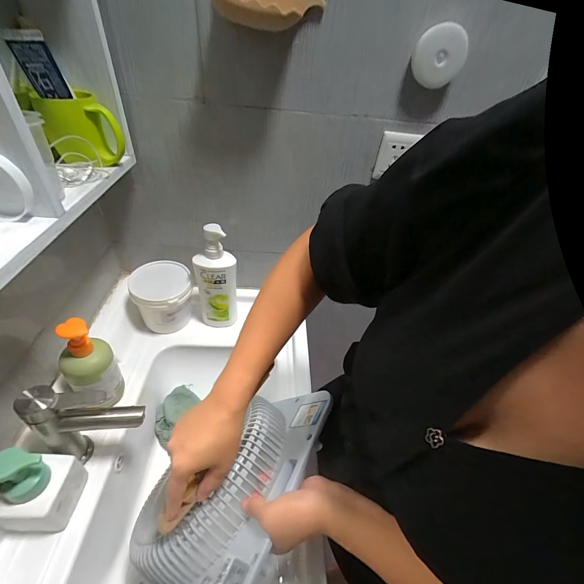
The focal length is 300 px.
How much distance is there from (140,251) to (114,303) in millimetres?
140

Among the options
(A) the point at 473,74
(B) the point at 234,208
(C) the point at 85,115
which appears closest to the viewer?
(C) the point at 85,115

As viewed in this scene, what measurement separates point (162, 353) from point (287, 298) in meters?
0.450

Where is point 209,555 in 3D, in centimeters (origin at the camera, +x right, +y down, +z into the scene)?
(-9.4, 30.3, 34.5)

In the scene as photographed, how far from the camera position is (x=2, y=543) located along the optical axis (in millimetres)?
404

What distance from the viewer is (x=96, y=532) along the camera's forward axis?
511 millimetres

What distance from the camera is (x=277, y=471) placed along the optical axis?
39.3 cm

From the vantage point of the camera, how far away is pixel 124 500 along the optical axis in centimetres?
55.6

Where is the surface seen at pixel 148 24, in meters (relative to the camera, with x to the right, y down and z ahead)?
(-0.229, -0.428, 0.482)

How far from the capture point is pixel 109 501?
1.789 feet

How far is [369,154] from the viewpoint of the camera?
586mm

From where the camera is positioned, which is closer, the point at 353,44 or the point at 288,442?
the point at 288,442

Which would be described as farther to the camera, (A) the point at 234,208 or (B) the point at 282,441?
(A) the point at 234,208

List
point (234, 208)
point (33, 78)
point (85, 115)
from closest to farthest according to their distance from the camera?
point (33, 78) < point (85, 115) < point (234, 208)

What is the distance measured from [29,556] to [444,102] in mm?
936

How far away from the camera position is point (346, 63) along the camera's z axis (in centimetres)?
50.1

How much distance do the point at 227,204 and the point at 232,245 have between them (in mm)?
102

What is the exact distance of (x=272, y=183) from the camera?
2.098 ft

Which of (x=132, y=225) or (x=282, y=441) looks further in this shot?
(x=132, y=225)

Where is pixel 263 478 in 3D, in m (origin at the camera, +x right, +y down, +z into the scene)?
(-0.036, 0.240, 0.387)

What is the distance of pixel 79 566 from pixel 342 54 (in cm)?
91.7

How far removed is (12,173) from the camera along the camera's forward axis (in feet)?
1.042

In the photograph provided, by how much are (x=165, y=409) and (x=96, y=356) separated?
8.75 inches
